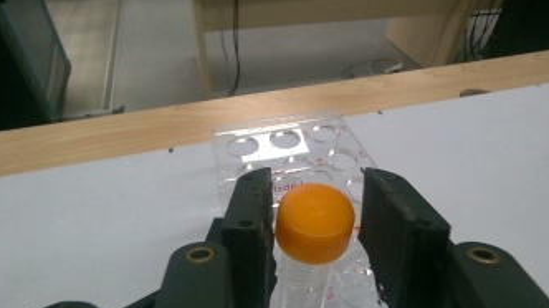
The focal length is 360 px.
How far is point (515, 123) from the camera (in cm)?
34.2
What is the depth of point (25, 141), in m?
0.34
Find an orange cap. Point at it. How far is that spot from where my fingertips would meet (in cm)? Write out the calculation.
Where the fingertips would meet: pixel (312, 200), depth ≈ 11.2 cm
Orange cap: pixel (315, 222), depth ≈ 8.0 cm
Forward = object depth − fingertip depth = 8.0 − 11.2 = -3.2 cm
Right of the fingertips ≈ -0.2 cm
Down from the fingertips ≈ 0.4 cm
Distance = √(forward² + right² + down²) = √((-3.2)² + (-0.2)² + 0.4²) = 3.2 cm
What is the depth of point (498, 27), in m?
1.28
